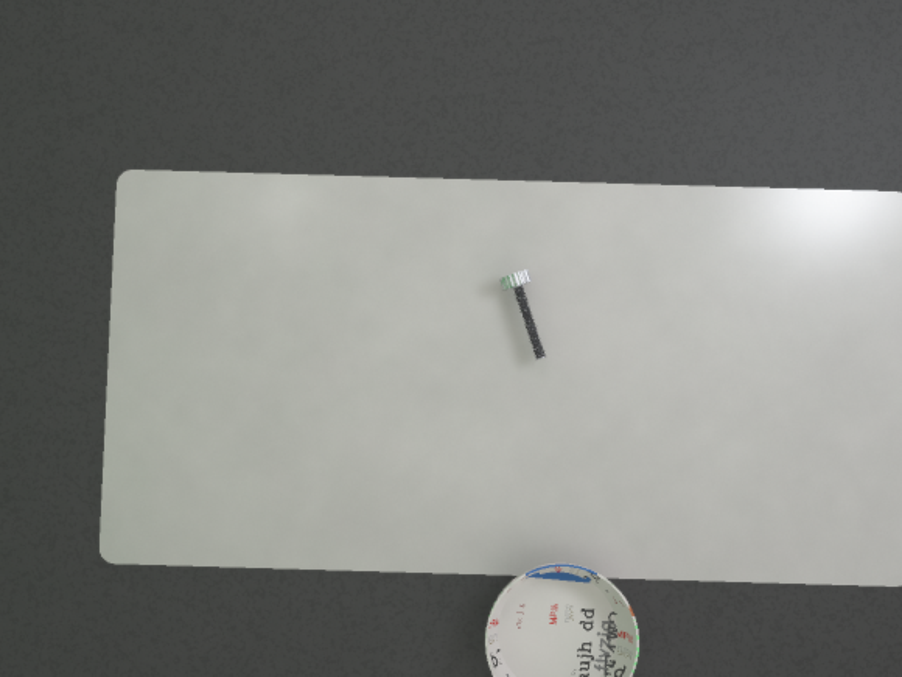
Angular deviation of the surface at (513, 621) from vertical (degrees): 90°
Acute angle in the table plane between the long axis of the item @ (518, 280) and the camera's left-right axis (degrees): 72°
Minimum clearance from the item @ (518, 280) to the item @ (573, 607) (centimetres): 12 cm
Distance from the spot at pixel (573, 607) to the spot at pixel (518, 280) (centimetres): 21 cm
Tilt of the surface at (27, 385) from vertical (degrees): 90°
